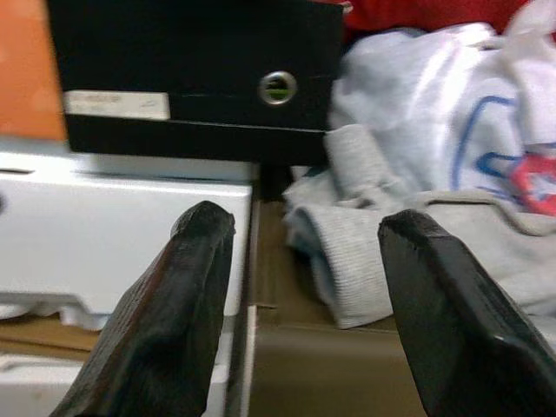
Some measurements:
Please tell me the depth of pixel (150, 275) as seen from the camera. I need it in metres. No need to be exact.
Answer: 0.07 metres
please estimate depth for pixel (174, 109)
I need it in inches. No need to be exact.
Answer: 11 inches
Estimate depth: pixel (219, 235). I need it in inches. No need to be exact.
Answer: 3 inches
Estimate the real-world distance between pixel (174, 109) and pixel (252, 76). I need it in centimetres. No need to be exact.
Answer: 7 centimetres
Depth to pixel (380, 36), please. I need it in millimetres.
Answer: 369 millimetres
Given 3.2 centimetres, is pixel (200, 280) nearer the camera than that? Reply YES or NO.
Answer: NO
